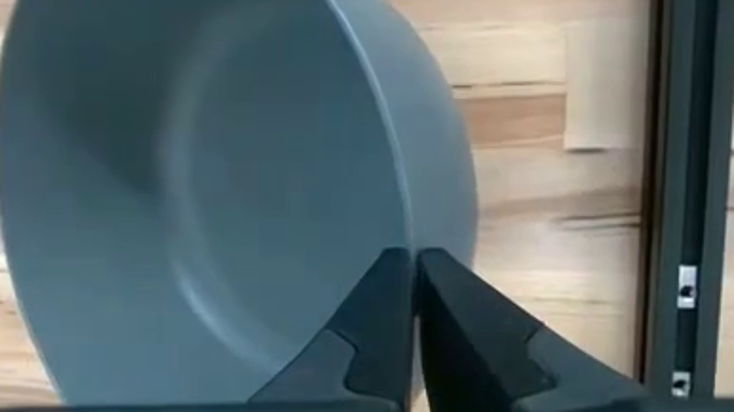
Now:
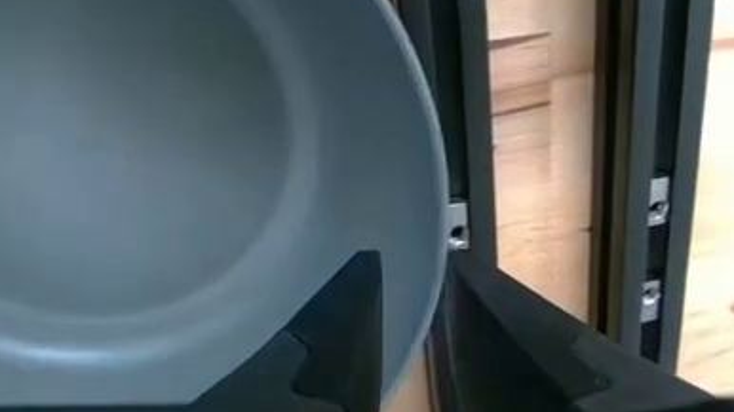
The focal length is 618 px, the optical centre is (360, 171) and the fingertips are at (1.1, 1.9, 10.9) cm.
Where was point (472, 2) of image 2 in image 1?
[722, 115]
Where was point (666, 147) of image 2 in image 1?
out of view
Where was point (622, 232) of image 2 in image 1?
out of view
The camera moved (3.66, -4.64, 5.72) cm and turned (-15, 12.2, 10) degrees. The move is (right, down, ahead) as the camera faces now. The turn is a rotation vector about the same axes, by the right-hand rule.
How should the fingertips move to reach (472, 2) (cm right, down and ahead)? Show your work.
In image 1: (722, 115)
Lens distortion: small
Corrected for the turn = (722, 115) rotated by (15, -12.2, -10) degrees = (553, -93)
Shift in y = -93 - 2 = -95 px
Pixels from centre = -93 - 171 = -264 px
Depth = (focal length · move down - pixels from centre · move ahead) / shift = (618 · (-4.64) - (-264) · 5.72) / (-95) = (-2867.52 - (-1510.08)) / (-95) = -1357.44 / (-95) = 14.3 cm
Right of the camera = (x - centre x) · depth / focal length = (472 - 360) · 14.3 / 618 = 2.6 cm
Down from the camera = (y - centre y) · depth / focal length = (2 - 171) · 14.3 / 618 = -3.9 cm
From the fingertips = (right, down, depth) - fingertips = (2.6, -3.9, 14.3) - (1.1, 1.9, 10.9) = (1.5, -5.8, 3.4) cm
Is that point where the fingertips would close? no
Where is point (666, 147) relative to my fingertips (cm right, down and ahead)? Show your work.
In image 1: out of view, so can't triangulate
Depth by eye ≈ 16.1 cm
Right of the camera = (x - centre x) · depth / focal length = (666 - 360) · 16.1 / 618 = 8.0 cm
Down from the camera = (y - centre y) · depth / focal length = (147 - 171) · 16.1 / 618 = -0.6 cm
From the fingertips = (right, down, depth) - fingertips = (8.0, -0.6, 16.1) - (1.1, 1.9, 10.9) = (6.9, -2.5, 5.2) cm
Is that point where the fingertips would close? no
